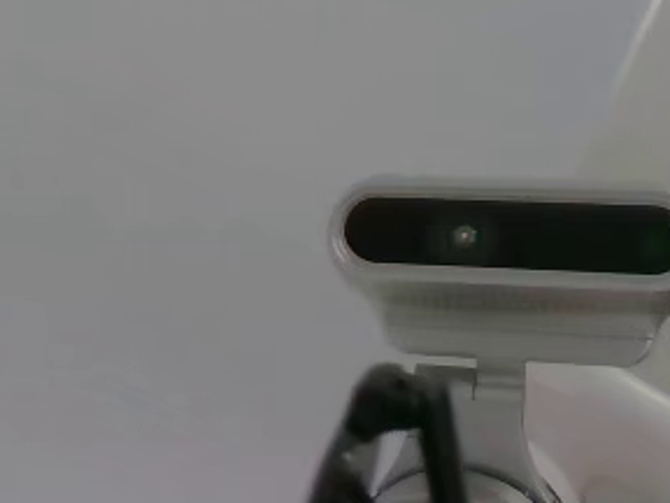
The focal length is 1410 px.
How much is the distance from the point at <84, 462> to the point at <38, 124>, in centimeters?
About 18.9 centimeters, straight-line.
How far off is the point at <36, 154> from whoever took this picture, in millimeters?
Around 785 millimeters.
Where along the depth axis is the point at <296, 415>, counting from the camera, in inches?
I'd estimate 30.2 inches.
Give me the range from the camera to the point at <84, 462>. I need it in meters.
Close to 0.765 meters.
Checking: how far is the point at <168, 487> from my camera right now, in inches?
The depth is 30.1 inches.
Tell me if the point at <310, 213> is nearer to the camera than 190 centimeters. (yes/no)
Yes
